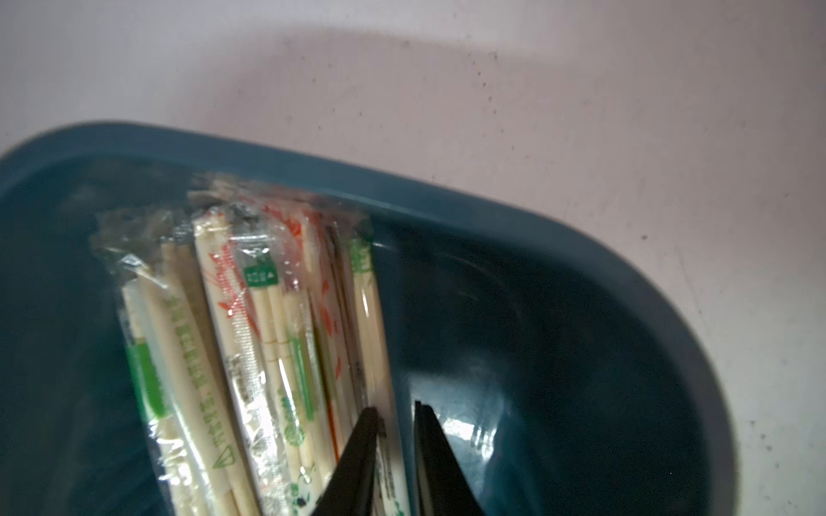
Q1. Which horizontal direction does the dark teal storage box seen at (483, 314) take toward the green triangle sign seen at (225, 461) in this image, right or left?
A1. Left.

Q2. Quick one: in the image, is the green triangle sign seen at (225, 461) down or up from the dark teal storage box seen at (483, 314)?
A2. Down.

